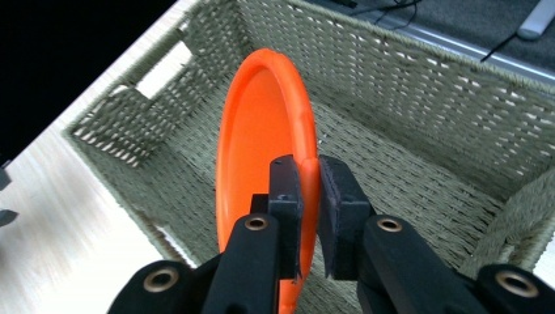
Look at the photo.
Straight-line distance, the spot at (202, 54) to the woven basket at (419, 104)? (Unit: centimetres) Format: JSON Answer: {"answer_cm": 26.8}
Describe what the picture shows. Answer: A black gripper holds an orange, round-edged object over a grey-green woven basket on a light wood-look surface.
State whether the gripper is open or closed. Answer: closed on an orange object
Between the woven basket at (419, 104) and the spot at (360, 226), which is nearer the lens? Format: JSON Answer: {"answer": "spot at (360, 226)"}
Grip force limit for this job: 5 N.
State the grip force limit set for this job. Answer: 5 N
Checking: how far is the spot at (153, 132) from my camera right now? (Unit: centimetres) Format: JSON Answer: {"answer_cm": 38.3}
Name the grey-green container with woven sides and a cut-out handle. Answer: a woven basket
